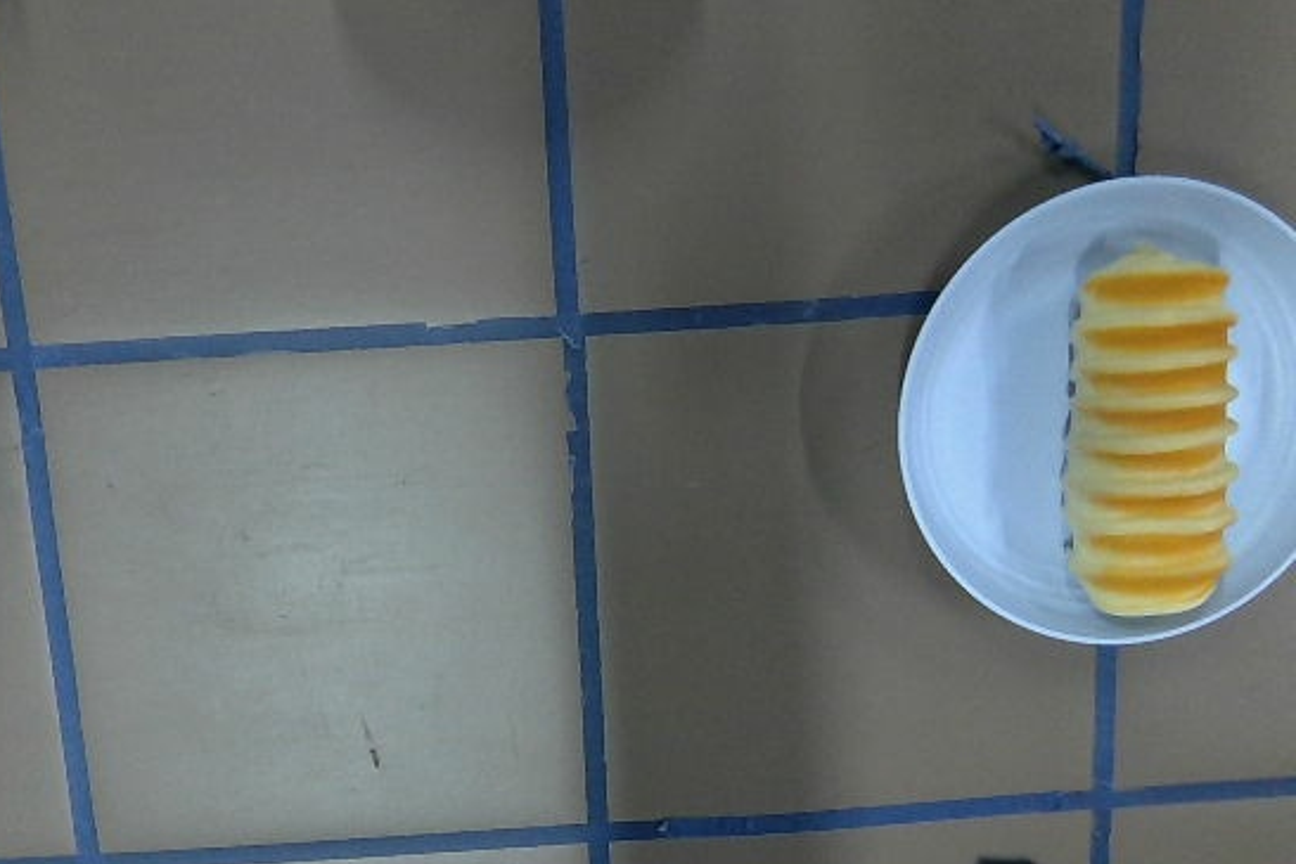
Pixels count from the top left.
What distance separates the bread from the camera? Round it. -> around 45 cm
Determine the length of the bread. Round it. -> around 16 cm
